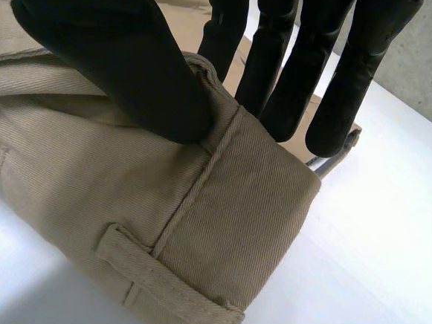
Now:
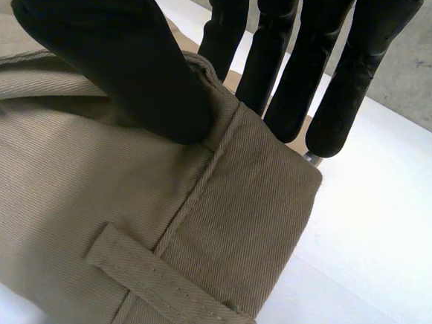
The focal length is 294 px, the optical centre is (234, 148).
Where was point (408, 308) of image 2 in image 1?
[407, 303]
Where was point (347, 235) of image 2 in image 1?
[359, 229]
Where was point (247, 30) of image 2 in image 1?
hidden
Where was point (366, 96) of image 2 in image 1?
[400, 99]
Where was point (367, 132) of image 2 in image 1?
[394, 135]
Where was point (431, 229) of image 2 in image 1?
out of view
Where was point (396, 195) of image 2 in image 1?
[414, 200]
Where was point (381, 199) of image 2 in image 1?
[397, 201]
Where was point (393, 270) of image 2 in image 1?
[399, 267]
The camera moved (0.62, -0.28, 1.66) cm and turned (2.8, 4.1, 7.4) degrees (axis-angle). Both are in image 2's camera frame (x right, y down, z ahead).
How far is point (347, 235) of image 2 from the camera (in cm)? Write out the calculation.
In image 1: (359, 229)
Lens distortion: small
Corrected for the turn = (359, 229) rotated by (-2.8, -4.1, -7.4) degrees = (346, 227)
Shift in y = 227 - 235 = -8 px, too small to triangulate
Depth ≈ 24.0 cm
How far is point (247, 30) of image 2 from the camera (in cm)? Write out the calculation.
In image 1: hidden, so can't triangulate
Depth ≈ 69.6 cm
